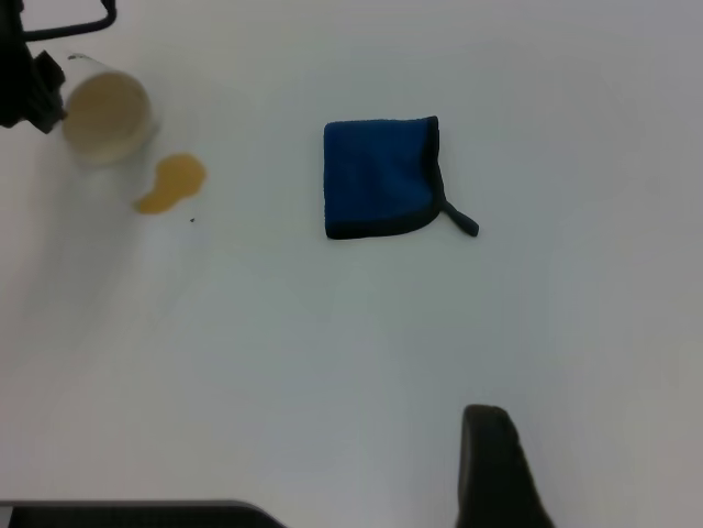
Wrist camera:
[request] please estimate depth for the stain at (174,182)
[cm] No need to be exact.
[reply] approximately 62 cm
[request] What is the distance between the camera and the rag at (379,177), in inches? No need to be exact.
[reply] approximately 23 in
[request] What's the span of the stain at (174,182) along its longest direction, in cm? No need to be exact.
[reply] approximately 7 cm
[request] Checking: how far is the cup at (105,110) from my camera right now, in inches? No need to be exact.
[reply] approximately 25 in
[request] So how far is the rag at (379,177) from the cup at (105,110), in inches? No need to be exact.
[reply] approximately 10 in
